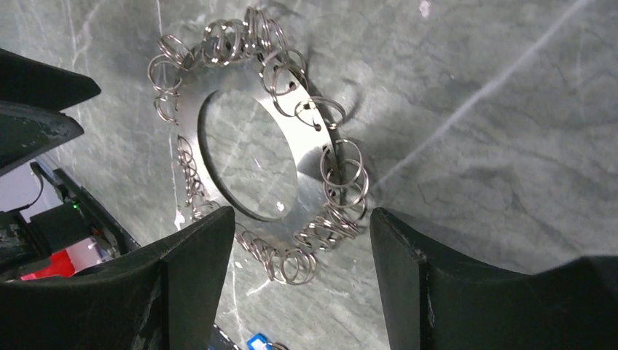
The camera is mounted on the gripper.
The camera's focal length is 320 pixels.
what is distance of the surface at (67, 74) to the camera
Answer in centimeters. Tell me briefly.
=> Looks like 21.8 centimetres.
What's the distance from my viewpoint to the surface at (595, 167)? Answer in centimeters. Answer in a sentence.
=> That's 9.5 centimetres.
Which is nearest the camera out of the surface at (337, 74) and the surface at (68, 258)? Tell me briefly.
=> Going with the surface at (337, 74).
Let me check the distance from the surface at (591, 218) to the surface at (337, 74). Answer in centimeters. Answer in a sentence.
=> I'd say 10.4 centimetres.
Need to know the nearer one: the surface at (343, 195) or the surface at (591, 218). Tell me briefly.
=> The surface at (591, 218).
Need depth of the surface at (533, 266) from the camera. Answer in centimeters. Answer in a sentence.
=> The depth is 11.7 centimetres.
